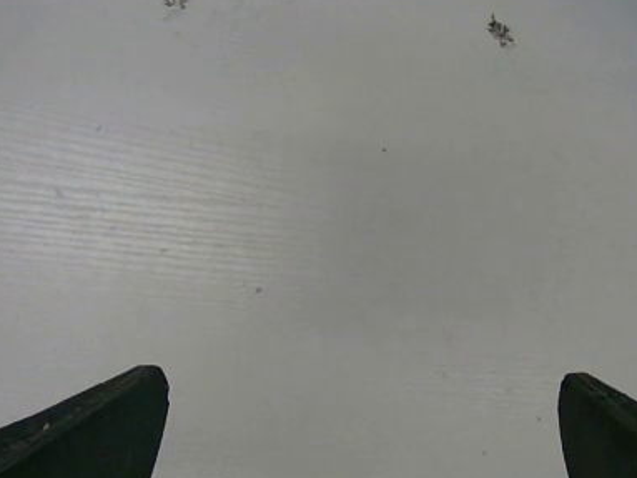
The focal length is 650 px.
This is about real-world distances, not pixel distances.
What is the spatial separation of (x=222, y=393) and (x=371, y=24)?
0.771ft

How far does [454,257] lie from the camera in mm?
376

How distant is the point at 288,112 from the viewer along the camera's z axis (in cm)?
38.2

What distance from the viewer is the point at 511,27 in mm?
423

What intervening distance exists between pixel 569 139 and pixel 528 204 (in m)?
0.056

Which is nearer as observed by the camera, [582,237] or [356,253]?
[356,253]

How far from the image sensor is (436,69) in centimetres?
40.5

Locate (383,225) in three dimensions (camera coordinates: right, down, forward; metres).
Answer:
(0.038, -0.007, 0.374)

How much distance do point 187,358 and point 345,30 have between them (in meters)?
0.212

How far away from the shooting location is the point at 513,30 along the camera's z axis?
423 millimetres

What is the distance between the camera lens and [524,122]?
1.336 feet

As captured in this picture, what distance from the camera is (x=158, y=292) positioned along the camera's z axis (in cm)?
34.4

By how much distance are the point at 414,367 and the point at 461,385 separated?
0.097ft

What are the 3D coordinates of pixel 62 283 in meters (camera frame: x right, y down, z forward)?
(-0.127, 0.023, 0.337)

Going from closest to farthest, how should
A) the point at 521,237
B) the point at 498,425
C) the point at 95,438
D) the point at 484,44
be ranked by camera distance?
the point at 95,438, the point at 498,425, the point at 521,237, the point at 484,44

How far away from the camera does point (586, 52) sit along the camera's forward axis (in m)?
0.429

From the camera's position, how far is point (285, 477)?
32.9 cm

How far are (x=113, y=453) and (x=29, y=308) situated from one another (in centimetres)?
23.3

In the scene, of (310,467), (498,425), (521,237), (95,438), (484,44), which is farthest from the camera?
(484,44)

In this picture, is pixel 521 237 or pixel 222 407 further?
pixel 521 237

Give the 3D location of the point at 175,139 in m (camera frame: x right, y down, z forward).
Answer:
(-0.076, -0.053, 0.366)

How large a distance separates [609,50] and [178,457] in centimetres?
37.1

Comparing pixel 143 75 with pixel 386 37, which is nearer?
pixel 143 75
